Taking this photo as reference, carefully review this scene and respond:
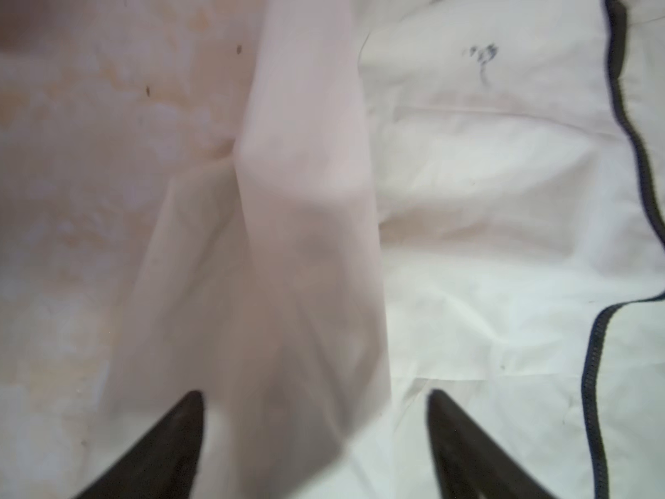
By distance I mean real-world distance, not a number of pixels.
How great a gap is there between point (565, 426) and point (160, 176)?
302 millimetres

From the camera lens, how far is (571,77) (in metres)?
0.200

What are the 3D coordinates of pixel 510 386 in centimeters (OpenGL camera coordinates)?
(11.5, -8.3, -19.1)

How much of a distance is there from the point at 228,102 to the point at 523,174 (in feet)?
0.613

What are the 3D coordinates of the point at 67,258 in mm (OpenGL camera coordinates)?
(-144, -4, -142)

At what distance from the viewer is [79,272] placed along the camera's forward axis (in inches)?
5.63

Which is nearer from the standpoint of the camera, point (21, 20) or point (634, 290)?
point (21, 20)

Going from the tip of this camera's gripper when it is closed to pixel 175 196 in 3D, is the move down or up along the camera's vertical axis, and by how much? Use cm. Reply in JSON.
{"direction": "up", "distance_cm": 7.9}

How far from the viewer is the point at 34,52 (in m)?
0.143

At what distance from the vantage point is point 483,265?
175 millimetres

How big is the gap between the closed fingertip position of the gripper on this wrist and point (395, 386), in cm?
9.5

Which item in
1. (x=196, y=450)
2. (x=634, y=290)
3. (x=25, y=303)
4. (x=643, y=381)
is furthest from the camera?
(x=643, y=381)

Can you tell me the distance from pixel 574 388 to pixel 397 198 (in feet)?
0.574

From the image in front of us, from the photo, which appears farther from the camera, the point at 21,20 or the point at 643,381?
the point at 643,381

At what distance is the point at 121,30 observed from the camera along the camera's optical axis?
0.509ft

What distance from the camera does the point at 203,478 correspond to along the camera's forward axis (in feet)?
0.491

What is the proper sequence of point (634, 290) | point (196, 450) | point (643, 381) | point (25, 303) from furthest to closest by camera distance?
point (643, 381), point (634, 290), point (25, 303), point (196, 450)

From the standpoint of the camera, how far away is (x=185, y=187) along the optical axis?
158 millimetres

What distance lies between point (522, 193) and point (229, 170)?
0.588 feet

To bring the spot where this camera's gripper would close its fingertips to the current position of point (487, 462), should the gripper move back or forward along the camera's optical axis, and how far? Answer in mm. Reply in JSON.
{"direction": "back", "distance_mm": 28}

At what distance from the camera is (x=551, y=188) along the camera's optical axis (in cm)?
18.4

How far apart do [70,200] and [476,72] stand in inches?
9.88

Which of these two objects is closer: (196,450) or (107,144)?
(196,450)

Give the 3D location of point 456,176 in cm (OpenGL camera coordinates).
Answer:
(7.4, 4.1, -17.4)

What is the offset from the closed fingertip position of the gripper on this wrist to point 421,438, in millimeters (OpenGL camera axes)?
(61, -59, -83)

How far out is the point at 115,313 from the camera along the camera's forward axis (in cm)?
14.6

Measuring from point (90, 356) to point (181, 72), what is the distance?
0.160 m
